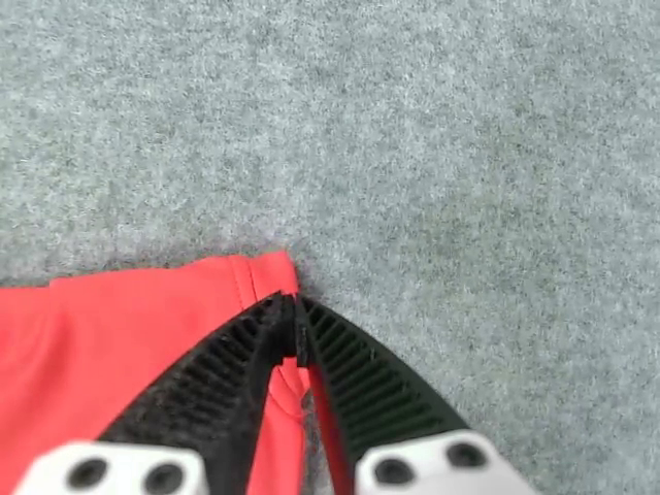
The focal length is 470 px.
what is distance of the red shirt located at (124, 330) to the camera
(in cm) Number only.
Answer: 18.5
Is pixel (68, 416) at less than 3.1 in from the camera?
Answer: No
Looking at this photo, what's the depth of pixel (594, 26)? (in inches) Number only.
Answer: 9.2
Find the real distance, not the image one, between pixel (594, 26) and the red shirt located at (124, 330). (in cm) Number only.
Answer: 26.2
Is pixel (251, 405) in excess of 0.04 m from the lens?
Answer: Yes
